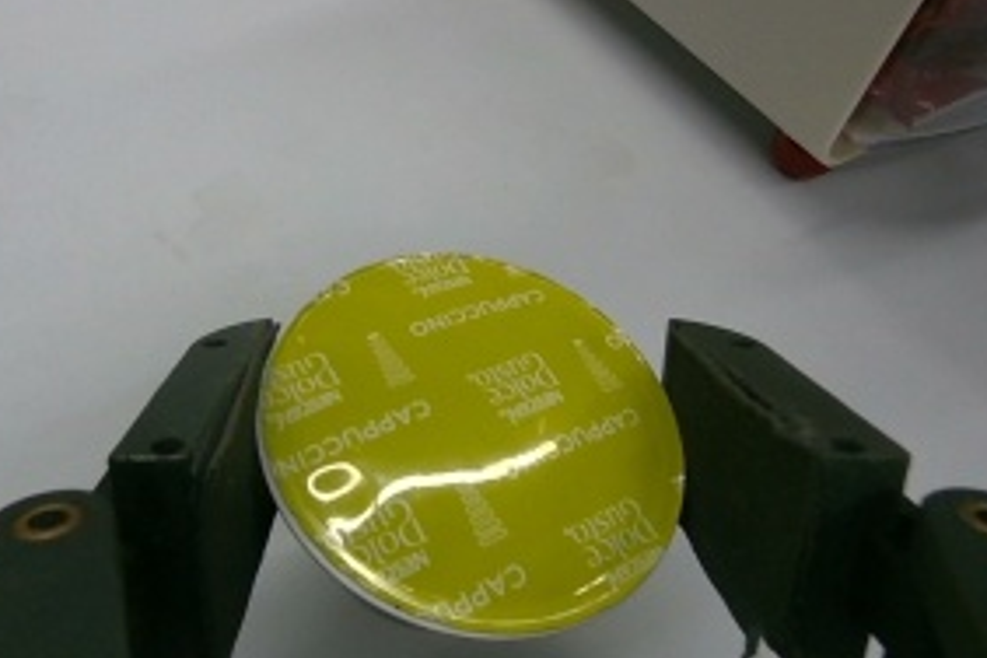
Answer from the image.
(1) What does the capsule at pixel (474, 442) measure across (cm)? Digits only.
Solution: 5.0
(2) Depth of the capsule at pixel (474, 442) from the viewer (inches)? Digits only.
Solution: 3.5
